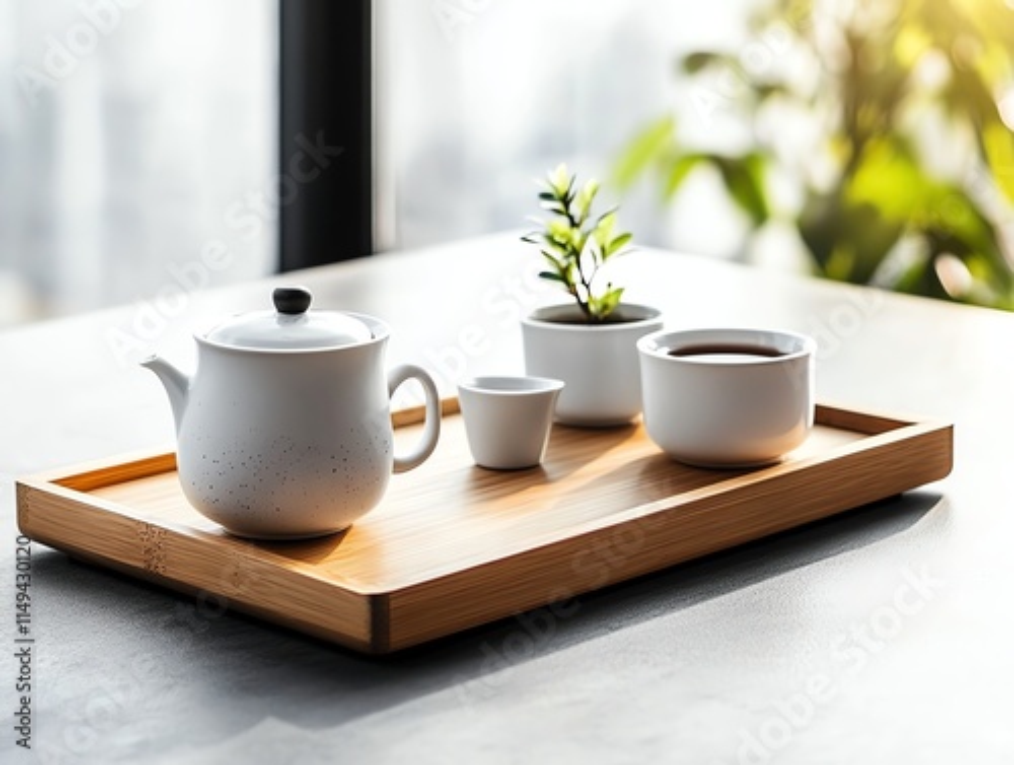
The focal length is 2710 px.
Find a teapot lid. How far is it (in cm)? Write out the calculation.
Position in the image: (291, 325)
Opposite edges: (205, 335), (366, 325)
Span in the image = √((366 − 205)² + (335 − 325)²) = 161 px
True span ≈ 7.8 cm
Depth = focal length × true span ÷ span in the image = 2710 × 7.8 ÷ 161 = 131.3 cm
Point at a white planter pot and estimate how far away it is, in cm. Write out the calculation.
Position in the image: (589, 362)
Opposite edges: (530, 315), (639, 400)
Span in the image = √((639 − 530)² + (400 − 315)²) = 138 px
True span ≈ 7.9 cm
Depth = focal length × true span ÷ span in the image = 2710 × 7.9 ÷ 138 = 155.1 cm
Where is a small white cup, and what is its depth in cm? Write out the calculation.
Position in the image: (729, 394)
Opposite edges: (643, 392), (814, 396)
Span in the image = √((814 − 643)² + (396 − 392)²) = 171 px
True span ≈ 9.1 cm
Depth = focal length × true span ÷ span in the image = 2710 × 9.1 ÷ 171 = 144.2 cm
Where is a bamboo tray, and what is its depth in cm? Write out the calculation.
Position in the image: (473, 522)
Opposite edges: (35, 538), (944, 473)
Span in the image = √((944 − 35)² + (538 − 473)²) = 911 px
True span ≈ 45.9 cm
Depth = focal length × true span ÷ span in the image = 2710 × 45.9 ÷ 911 = 136.5 cm
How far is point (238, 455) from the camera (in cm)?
131.3
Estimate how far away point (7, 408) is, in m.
1.724
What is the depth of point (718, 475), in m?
1.448
